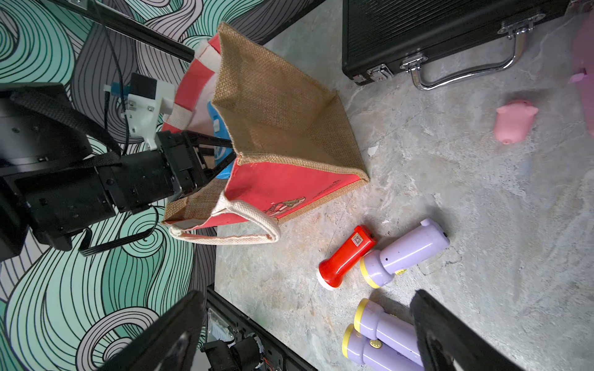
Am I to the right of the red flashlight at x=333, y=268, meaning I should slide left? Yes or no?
no

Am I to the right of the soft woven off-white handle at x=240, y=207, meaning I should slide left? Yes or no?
yes

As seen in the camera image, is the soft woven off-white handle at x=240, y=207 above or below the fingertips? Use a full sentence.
The soft woven off-white handle at x=240, y=207 appears above the fingertips in the camera image.

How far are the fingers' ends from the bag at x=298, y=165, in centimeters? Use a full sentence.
The gap between the jaw tips and the bag at x=298, y=165 is about 17.7 centimeters.

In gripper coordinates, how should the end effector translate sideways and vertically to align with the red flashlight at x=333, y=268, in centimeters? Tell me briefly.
Move 5.0 centimeters right and 18.9 centimeters down.

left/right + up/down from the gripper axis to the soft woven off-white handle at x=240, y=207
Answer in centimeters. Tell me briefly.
It's 7.1 centimeters left and 3.9 centimeters down.

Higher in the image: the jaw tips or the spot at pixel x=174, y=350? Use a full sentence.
The jaw tips are higher in the image.

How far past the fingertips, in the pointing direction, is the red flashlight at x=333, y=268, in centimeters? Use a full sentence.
Along where the gripper points, the separation between its tips and the red flashlight at x=333, y=268 is 19.3 centimeters.

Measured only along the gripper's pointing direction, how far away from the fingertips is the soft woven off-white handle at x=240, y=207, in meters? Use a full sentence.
Only counting the approach direction, the soft woven off-white handle at x=240, y=207 is forward of the fingertip plane by 0.134 meters.

